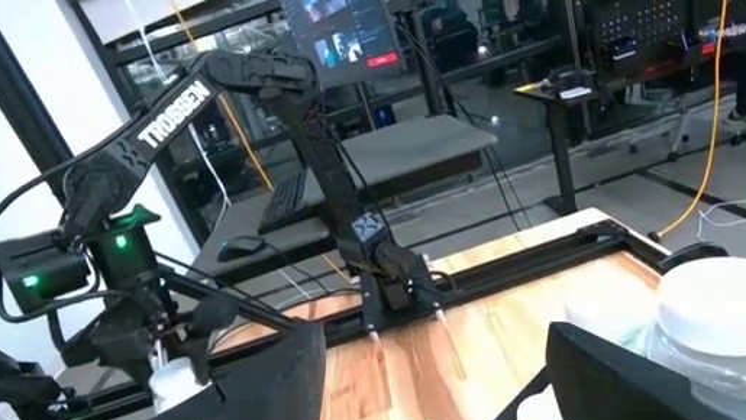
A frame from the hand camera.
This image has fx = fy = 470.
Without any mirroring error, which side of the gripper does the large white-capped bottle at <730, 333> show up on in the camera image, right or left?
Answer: right
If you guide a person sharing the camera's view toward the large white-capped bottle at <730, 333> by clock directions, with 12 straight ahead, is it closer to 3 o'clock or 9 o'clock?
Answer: 3 o'clock
